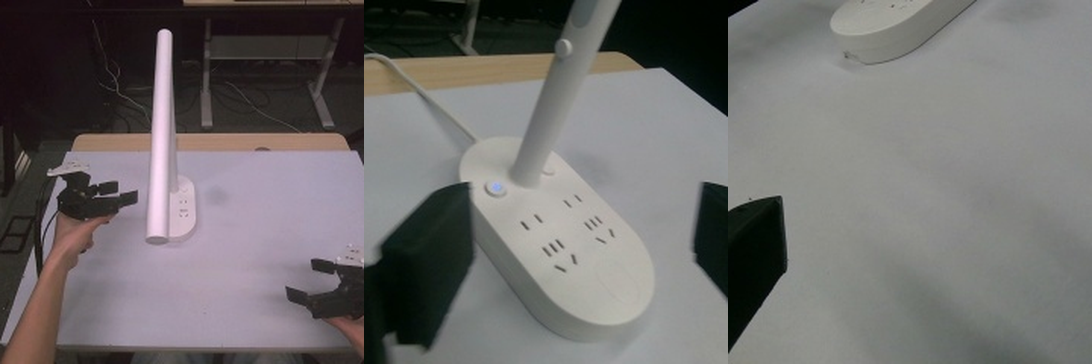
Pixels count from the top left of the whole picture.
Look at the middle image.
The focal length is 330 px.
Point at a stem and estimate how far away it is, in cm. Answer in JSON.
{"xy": [552, 114], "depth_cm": 20.7}
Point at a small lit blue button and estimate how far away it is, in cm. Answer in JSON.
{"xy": [495, 187], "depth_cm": 23.8}
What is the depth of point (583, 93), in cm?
46.0
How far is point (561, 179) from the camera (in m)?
0.272
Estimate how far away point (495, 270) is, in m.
0.228
